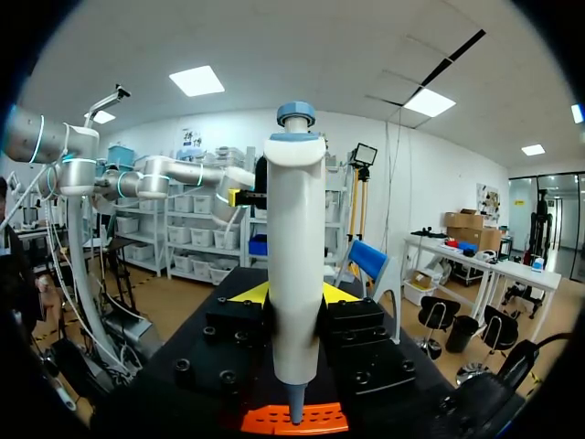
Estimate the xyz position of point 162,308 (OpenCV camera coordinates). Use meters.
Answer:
(-1.403, 0.993, 1.474)

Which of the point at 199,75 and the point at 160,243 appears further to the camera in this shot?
the point at 160,243

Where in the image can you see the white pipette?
(296,274)

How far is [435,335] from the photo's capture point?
1.221 m

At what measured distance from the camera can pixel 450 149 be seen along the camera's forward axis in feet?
8.994

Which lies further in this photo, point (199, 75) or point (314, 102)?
point (314, 102)

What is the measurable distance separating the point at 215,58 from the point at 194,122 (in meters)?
1.509

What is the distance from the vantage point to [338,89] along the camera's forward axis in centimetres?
205.2

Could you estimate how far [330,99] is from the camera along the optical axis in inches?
91.21

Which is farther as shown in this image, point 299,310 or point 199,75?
point 199,75

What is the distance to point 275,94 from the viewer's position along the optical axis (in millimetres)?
2280

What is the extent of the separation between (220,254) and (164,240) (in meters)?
0.992

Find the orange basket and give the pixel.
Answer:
[320,422]

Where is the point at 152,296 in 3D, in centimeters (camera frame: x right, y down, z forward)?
(-168.9, 97.3, 163.4)

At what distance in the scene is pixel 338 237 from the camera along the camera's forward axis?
262.2 centimetres

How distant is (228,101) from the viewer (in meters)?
2.427

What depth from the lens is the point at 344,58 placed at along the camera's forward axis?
1433 millimetres

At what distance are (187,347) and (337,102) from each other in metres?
2.946

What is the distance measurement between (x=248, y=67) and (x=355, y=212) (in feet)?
6.745
